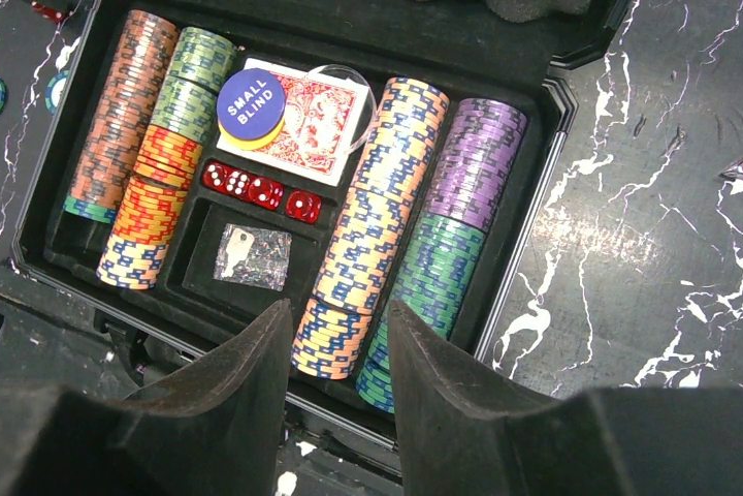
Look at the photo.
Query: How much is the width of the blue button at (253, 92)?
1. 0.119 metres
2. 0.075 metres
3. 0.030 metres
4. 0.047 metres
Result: 4
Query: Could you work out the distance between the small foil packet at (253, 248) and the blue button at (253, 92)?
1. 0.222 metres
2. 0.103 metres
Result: 2
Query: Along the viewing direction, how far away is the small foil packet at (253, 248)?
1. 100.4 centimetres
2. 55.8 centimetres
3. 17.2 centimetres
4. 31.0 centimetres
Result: 4
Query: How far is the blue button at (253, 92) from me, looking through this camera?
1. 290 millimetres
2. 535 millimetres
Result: 1
